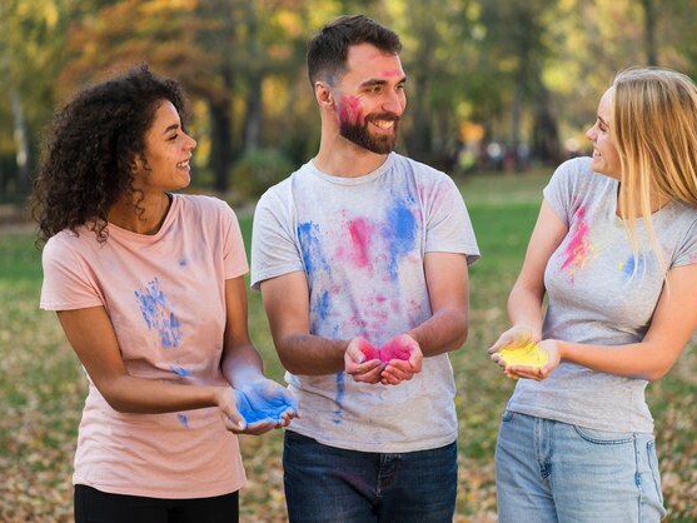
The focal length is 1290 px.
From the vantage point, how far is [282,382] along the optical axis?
1396 centimetres

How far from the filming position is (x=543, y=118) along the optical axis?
6650 cm

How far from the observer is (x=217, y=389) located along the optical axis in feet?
12.3

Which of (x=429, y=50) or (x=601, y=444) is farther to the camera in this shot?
(x=429, y=50)

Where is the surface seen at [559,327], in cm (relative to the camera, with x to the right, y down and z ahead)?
(65, 20, 396)

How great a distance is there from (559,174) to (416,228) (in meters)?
0.49

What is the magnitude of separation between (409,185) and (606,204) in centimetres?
64

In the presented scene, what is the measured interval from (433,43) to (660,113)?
52.4 m

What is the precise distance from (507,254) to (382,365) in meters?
21.4

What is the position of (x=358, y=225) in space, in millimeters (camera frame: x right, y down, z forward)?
(32, -115, 4152)

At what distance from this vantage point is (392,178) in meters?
4.22

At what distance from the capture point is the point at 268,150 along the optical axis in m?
43.0

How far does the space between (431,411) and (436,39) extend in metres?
52.1

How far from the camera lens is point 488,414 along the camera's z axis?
11711mm

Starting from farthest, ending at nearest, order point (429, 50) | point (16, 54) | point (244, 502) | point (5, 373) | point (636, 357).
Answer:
point (429, 50) → point (16, 54) → point (5, 373) → point (244, 502) → point (636, 357)

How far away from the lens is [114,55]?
33958 millimetres

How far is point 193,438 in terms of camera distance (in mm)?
3919

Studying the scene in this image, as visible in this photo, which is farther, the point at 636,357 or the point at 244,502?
the point at 244,502

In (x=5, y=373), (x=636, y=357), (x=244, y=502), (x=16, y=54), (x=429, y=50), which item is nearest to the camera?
(x=636, y=357)

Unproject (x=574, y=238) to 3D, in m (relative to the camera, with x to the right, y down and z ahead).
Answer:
(0.70, -0.07, 4.00)

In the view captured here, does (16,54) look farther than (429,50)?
No

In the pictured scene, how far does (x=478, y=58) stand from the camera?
5896 cm

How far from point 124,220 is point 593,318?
1460mm
